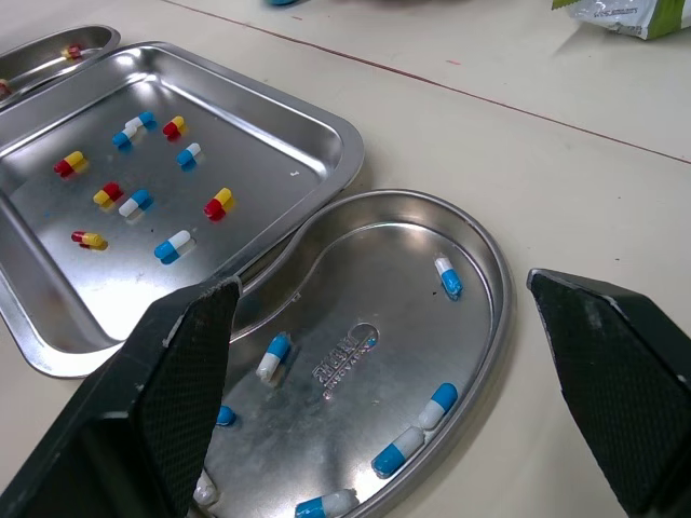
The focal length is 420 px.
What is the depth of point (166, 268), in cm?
24.0
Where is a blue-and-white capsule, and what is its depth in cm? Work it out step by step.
Location: (445, 396)
Endpoints: (422, 427), (454, 385)
Apparent size = √((454 − 422)² + (427 − 385)²) = 53 px
Real size ≈ 2.1 cm
Distance = focal length × real size / apparent size = 420 × 2.1 / 53 = 16.6 cm
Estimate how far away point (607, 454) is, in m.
0.074
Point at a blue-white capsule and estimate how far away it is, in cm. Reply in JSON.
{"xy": [451, 285], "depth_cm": 19.3}
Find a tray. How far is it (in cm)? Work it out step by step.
Location: (353, 277)
Endpoints: (337, 489), (398, 191)
Apparent size = √((398 − 337)² + (489 − 191)²) = 304 px
Real size ≈ 14.1 cm
Distance = focal length × real size / apparent size = 420 × 14.1 / 304 = 19.5 cm
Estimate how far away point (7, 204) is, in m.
0.297
